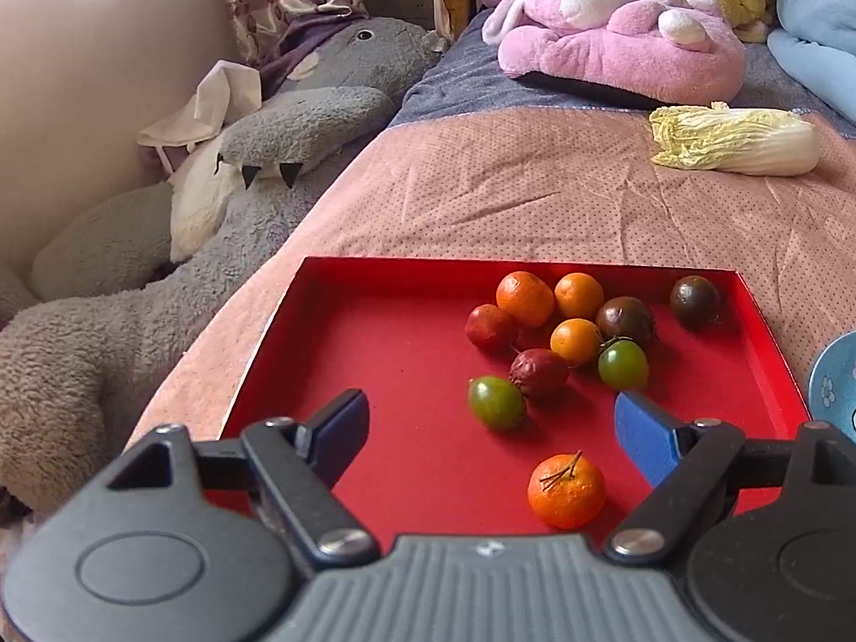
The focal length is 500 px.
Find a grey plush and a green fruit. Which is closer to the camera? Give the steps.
Grey plush: at (229, 198), depth ≈ 80.4 cm
Green fruit: at (497, 402), depth ≈ 27.0 cm
Compare the depths: 27.0 < 80.4
Answer: green fruit
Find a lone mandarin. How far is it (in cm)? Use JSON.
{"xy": [566, 490], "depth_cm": 22.0}
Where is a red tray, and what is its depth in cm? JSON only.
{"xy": [364, 347], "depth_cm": 32.8}
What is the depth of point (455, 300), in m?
0.36
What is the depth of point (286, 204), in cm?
78.8
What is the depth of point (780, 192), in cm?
47.9
